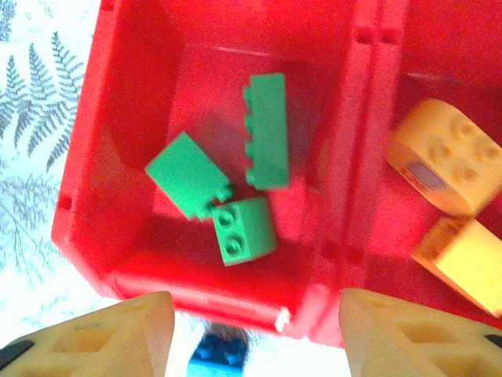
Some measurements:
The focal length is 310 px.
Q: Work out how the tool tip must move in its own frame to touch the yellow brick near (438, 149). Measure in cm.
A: You'd move 9.4 cm to the right, 2.4 cm up and 7.9 cm forward.
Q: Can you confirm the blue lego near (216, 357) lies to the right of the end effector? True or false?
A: False
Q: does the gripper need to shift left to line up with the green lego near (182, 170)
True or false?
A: True
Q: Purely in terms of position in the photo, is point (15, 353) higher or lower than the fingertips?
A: In the photo, point (15, 353) appears lower than the fingertips.
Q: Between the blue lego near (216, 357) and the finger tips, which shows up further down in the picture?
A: The blue lego near (216, 357) is further down in the picture.
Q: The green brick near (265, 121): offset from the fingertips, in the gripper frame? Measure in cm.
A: The fingertips will meet the green brick near (265, 121) after a gripper-frame move of 0.6 cm to the right, 3.3 cm up and 10.1 cm forward.
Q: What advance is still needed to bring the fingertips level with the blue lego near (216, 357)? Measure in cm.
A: Looks like 4.7 cm.
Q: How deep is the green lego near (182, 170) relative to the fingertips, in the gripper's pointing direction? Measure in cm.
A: 9.1 cm from the fingertips.
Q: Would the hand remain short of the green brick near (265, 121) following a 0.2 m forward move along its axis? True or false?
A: False
